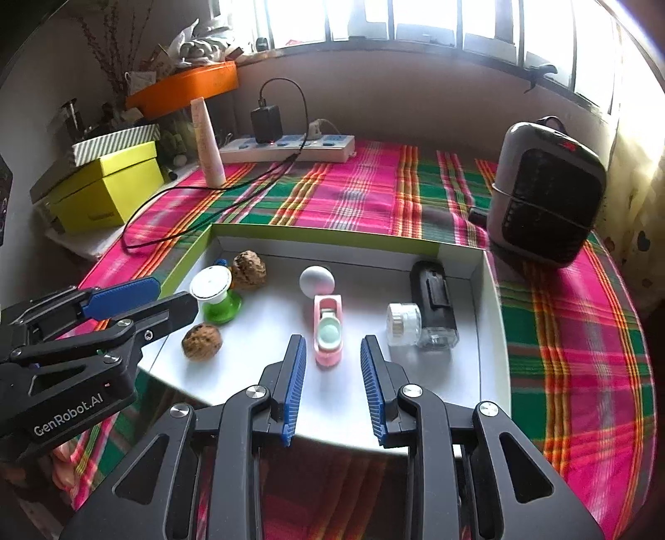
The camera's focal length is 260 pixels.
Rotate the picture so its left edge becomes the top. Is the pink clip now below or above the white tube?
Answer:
below
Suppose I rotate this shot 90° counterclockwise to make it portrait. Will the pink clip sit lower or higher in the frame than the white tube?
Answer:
higher
